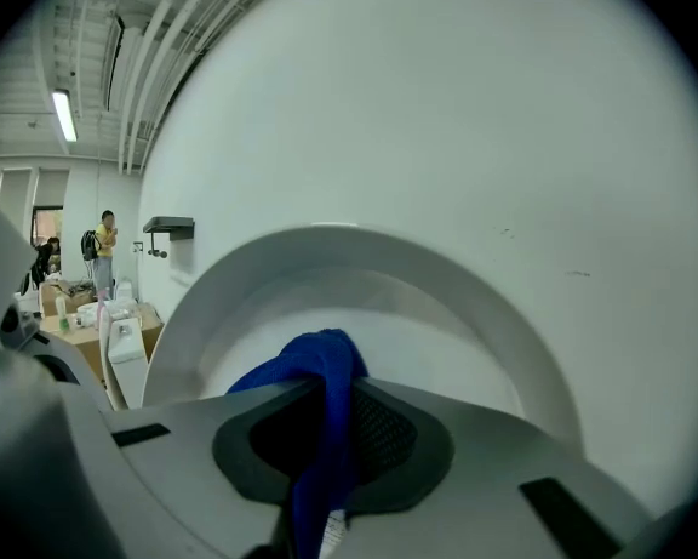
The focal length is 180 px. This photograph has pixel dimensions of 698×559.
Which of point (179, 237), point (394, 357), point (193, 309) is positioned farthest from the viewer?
point (179, 237)

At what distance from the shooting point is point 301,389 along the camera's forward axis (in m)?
0.08

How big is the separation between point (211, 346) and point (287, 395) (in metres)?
0.13

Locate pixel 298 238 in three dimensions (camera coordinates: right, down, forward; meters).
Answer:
(-0.028, -0.023, 0.098)

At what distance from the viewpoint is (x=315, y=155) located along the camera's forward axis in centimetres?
18.5

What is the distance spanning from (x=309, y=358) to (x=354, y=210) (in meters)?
0.13

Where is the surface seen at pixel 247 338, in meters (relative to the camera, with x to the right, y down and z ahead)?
(-0.086, 0.050, 0.137)

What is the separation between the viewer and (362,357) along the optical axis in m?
0.10

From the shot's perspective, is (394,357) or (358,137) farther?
(358,137)

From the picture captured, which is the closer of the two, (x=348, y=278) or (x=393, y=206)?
(x=348, y=278)

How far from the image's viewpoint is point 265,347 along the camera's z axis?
0.428ft

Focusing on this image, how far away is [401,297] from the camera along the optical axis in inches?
3.86

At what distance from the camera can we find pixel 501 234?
11.3 centimetres

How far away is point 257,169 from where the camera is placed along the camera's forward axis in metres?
0.23

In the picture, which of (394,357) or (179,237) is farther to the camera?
(179,237)

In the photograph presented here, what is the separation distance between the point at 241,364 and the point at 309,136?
0.848 feet

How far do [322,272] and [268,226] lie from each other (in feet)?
0.50

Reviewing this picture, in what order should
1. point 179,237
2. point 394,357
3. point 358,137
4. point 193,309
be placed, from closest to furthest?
point 394,357 < point 193,309 < point 358,137 < point 179,237

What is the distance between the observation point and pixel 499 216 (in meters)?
0.11

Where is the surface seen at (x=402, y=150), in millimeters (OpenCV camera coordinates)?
(49, -114, 142)

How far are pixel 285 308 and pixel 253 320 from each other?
0.114 feet

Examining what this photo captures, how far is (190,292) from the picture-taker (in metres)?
0.11

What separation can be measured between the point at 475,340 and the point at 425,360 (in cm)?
2.8
